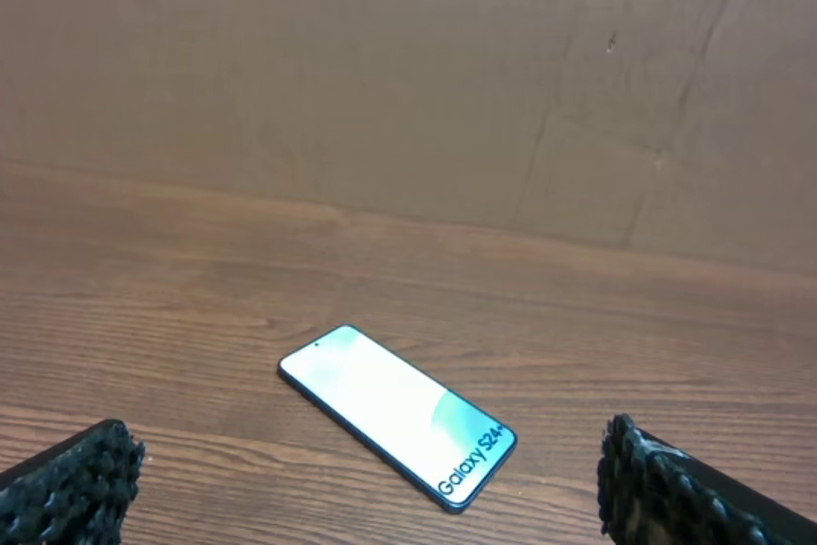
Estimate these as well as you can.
Input: Which direction, left or right, aligns the end effector with the phone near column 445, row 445?
Output: right
Input: Give the along-axis distance from the fingertip plane to the phone.
Output: 15.4 cm
